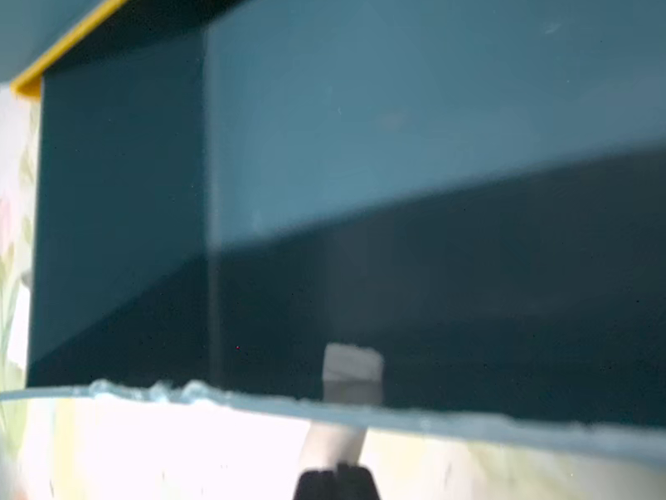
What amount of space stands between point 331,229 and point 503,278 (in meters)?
0.05

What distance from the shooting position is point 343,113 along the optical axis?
5.94 inches

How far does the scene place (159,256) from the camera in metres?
0.18

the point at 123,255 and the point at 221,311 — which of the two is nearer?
the point at 123,255

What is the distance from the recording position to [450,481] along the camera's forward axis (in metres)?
0.15

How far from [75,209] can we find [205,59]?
64 mm

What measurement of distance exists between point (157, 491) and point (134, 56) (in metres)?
0.16

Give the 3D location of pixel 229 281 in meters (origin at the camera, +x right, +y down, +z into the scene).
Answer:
(-0.035, 0.009, 0.191)

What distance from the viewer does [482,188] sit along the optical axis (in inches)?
5.04

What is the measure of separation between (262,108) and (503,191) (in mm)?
82

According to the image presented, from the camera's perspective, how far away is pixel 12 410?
14.19 inches

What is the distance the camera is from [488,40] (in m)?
0.12

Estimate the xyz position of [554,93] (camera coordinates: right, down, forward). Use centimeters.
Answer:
(4.6, -3.1, 11.5)

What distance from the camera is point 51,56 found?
0.437 feet

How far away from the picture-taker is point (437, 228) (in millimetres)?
136

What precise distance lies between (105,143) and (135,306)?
0.05 meters

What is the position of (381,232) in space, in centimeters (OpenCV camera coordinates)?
(1.3, -0.5, 14.6)

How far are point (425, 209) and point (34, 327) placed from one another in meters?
0.11

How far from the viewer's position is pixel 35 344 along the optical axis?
155mm
